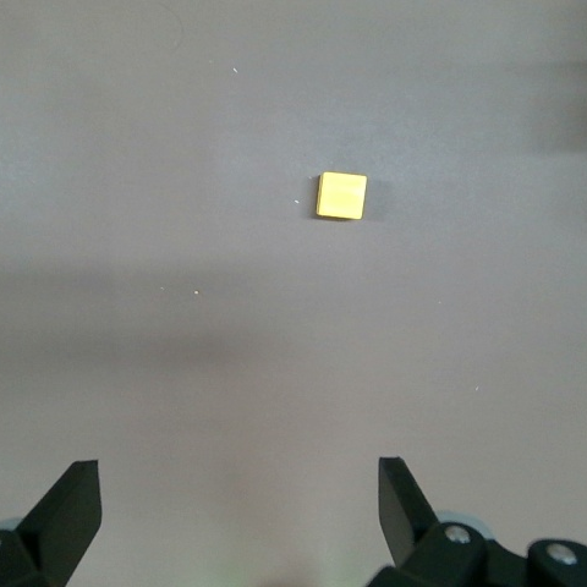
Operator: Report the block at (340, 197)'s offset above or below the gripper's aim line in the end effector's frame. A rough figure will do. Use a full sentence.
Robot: The up/down offset of the block at (340, 197) from the tool axis, in the gripper frame, is 13 cm up.
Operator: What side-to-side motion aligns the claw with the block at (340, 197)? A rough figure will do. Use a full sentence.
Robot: Compared with the fingertips, the block at (340, 197) sits off to the side by 9 cm to the right.
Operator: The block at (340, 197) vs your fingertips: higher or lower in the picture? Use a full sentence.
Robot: The block at (340, 197) is higher in the picture.
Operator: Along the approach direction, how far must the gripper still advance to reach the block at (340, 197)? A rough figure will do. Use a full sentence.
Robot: Moving straight along its axis, the tool tip reaches the level of the block at (340, 197) after 40 cm.
